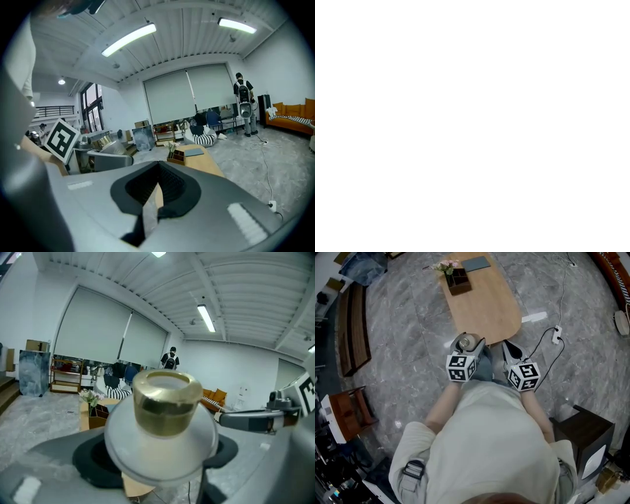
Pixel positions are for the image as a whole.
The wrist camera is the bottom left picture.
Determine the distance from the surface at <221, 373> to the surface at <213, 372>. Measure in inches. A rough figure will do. 12 inches.
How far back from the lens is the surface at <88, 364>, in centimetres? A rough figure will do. 191 centimetres.
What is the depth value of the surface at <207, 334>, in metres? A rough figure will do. 3.05 metres.
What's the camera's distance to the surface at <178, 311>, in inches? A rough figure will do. 90 inches.
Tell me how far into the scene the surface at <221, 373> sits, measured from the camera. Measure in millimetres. 2698 millimetres.
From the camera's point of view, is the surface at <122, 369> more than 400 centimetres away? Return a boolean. False
